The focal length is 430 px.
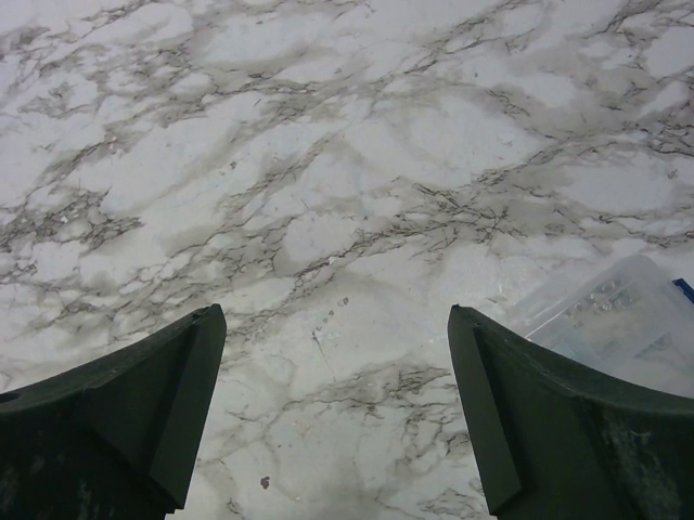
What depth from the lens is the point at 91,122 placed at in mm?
439

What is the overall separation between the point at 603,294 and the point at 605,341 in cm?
3.5

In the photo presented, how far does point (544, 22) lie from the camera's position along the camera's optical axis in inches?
14.35

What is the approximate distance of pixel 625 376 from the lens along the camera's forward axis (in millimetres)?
295

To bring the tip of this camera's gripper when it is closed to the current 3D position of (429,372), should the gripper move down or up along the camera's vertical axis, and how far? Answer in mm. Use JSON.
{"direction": "down", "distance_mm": 65}

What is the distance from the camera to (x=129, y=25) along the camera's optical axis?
0.454 metres

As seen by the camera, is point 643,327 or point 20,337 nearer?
point 643,327

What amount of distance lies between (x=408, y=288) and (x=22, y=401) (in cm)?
29.2

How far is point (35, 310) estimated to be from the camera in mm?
409

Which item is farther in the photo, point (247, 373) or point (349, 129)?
point (349, 129)

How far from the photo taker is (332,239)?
364 mm

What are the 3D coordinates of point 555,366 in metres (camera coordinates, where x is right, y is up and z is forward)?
(0.043, -0.022, 0.088)

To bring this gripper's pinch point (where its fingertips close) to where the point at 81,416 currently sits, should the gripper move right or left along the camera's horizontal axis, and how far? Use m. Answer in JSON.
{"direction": "left", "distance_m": 0.040}

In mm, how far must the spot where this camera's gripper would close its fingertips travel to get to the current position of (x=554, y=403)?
87

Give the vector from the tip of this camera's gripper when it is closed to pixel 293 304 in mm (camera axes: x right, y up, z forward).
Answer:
(-42, -16, 211)

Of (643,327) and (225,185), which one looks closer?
(643,327)

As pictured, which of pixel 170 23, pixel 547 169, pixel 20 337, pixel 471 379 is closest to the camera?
pixel 471 379

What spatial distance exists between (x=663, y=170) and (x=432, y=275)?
0.194 metres

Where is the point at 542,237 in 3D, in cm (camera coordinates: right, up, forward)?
(15.1, 2.0, 33.2)

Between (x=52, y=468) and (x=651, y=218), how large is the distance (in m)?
0.380

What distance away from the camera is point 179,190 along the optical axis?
1.320 feet

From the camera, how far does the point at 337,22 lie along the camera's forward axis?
1.326ft

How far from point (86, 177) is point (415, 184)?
1.085 feet

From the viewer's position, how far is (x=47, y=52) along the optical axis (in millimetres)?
470

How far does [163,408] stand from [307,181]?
0.973 ft

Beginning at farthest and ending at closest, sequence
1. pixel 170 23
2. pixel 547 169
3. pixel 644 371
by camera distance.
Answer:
pixel 170 23 → pixel 547 169 → pixel 644 371

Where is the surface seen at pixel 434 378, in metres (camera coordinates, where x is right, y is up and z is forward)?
(0.065, -0.089, 0.328)
